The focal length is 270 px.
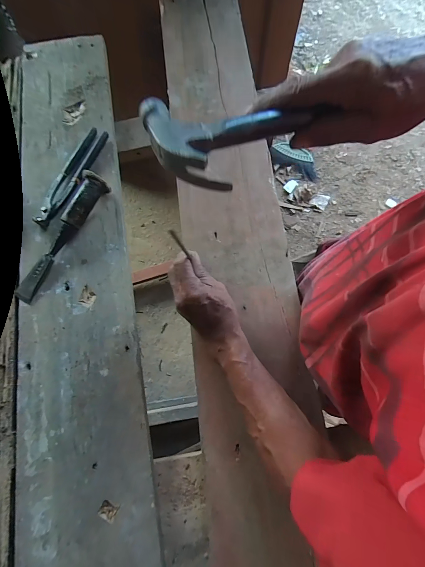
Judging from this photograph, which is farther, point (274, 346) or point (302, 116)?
point (274, 346)

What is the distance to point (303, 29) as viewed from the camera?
1.915 m

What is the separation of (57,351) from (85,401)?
9.0 centimetres

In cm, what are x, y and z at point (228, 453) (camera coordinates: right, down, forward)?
(2.3, 23.5, 38.0)

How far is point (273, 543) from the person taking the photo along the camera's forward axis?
36.1 cm

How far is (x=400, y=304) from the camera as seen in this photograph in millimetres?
199

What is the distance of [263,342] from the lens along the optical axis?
416mm

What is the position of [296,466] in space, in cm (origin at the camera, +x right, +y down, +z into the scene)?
(9.0, 19.4, 29.1)

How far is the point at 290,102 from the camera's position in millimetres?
230

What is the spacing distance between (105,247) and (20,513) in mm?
394

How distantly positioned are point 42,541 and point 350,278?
0.521m

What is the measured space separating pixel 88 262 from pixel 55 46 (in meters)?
0.554

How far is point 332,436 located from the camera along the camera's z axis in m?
0.421

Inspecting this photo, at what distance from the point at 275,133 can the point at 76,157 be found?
43.4 cm

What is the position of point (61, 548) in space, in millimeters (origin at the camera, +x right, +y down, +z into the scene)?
(-196, 344, 356)

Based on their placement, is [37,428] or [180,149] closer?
[180,149]

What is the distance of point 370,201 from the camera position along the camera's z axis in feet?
4.670

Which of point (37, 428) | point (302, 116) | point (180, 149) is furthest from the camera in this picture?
point (37, 428)

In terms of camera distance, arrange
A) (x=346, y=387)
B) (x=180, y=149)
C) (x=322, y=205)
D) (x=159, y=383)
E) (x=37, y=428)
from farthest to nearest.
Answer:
(x=322, y=205), (x=159, y=383), (x=37, y=428), (x=346, y=387), (x=180, y=149)

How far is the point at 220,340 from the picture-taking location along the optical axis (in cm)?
37.5

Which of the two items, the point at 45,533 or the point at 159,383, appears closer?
the point at 45,533

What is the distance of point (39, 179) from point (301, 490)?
0.632m

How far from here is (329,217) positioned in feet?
4.657
